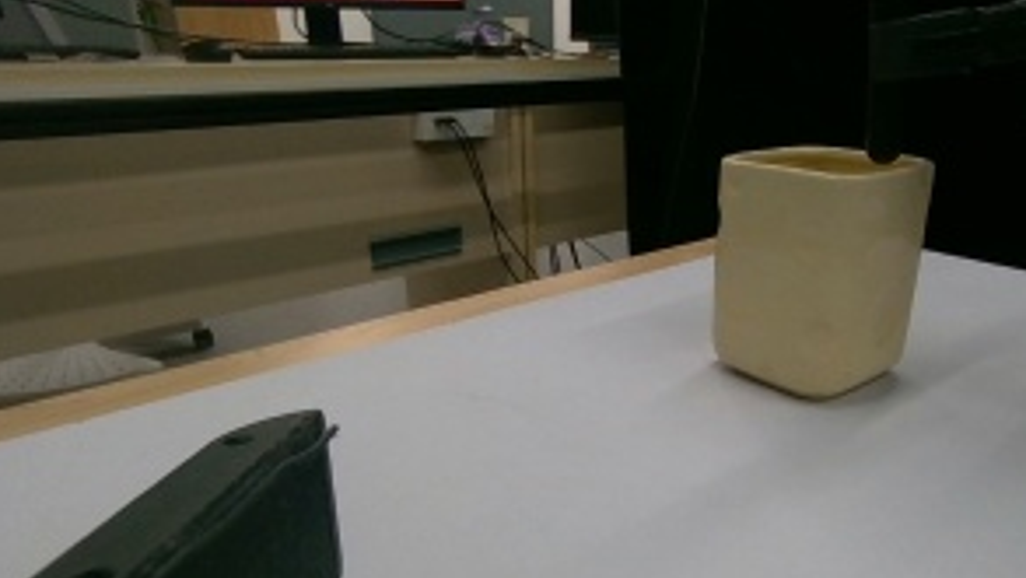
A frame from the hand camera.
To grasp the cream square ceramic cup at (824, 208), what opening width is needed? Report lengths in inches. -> About 3.8 inches.
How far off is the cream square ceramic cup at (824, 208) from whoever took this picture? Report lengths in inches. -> Depth: 12.8 inches.
